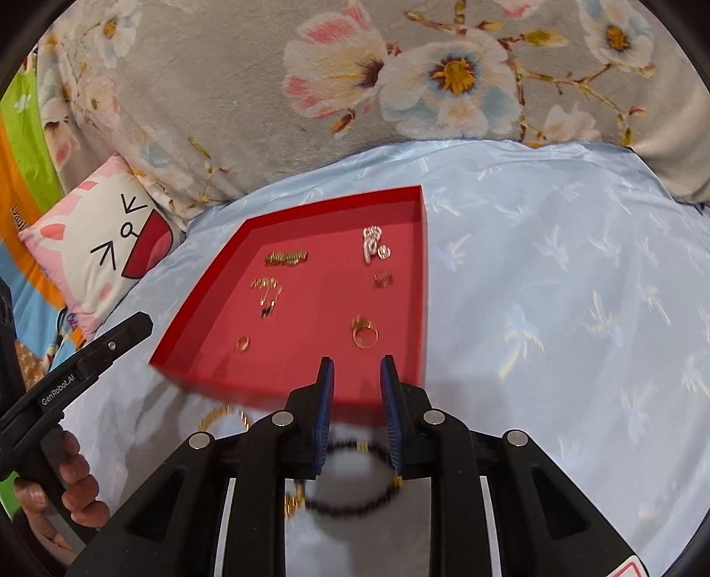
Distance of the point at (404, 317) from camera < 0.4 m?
Yes.

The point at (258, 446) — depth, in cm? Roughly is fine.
6 cm, roughly.

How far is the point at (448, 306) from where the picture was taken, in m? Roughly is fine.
That's 0.22 m.

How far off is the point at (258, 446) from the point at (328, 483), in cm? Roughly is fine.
They're about 12 cm apart.

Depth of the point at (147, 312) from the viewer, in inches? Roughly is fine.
It's about 15 in away.

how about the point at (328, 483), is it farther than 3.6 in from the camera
Yes.

